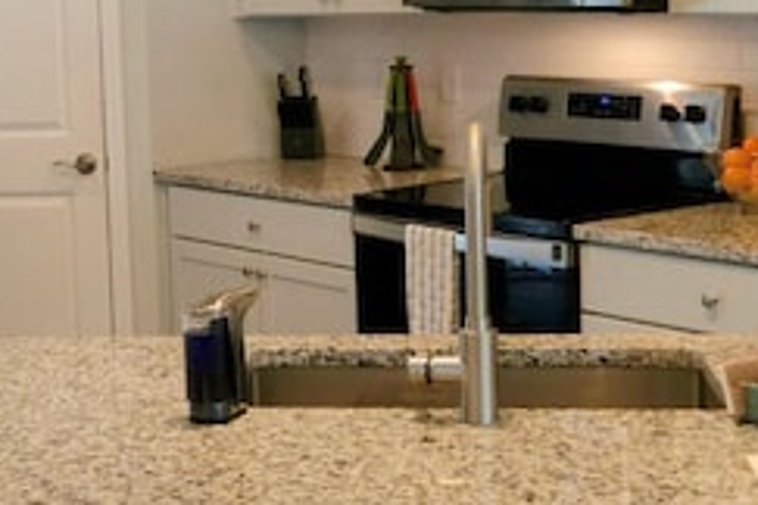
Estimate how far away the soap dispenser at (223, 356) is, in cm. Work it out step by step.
Edges: (222, 292), (216, 424)
Physical size ≈ 17.0 cm
Size in the image = √((222 − 216)² + (424 − 292)²) = 132 px
Focal length ≈ 1730 px
Distance from the camera = focal length × physical size / size in the image = 1730 × 17.0 / 132 = 222.8 cm
